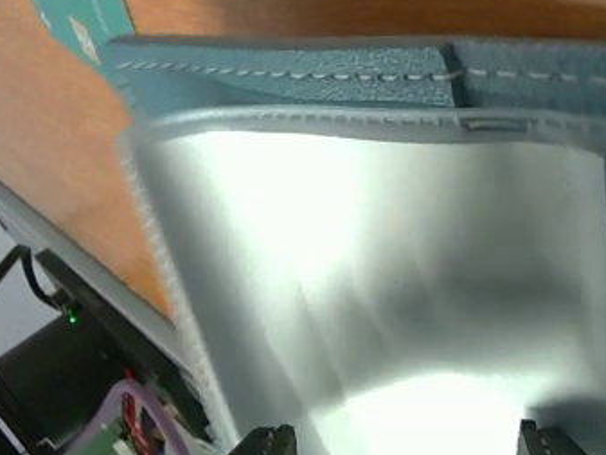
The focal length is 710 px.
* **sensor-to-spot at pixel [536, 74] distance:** 2.3 inches
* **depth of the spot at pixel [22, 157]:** 14.2 inches
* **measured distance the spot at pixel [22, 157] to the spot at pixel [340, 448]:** 11.3 inches
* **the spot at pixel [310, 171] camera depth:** 3.4 inches
